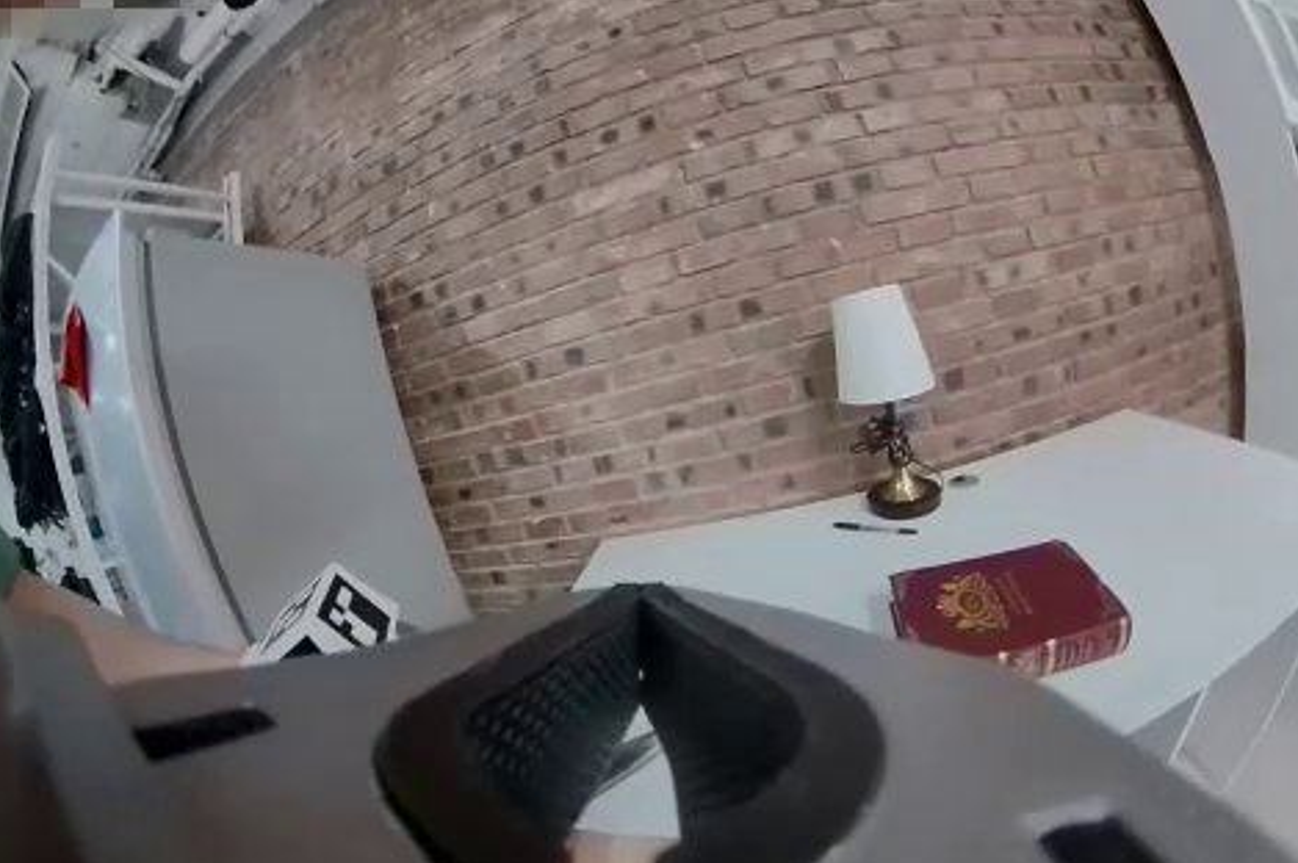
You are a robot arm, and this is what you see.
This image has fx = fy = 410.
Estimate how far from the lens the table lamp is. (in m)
approximately 0.578 m
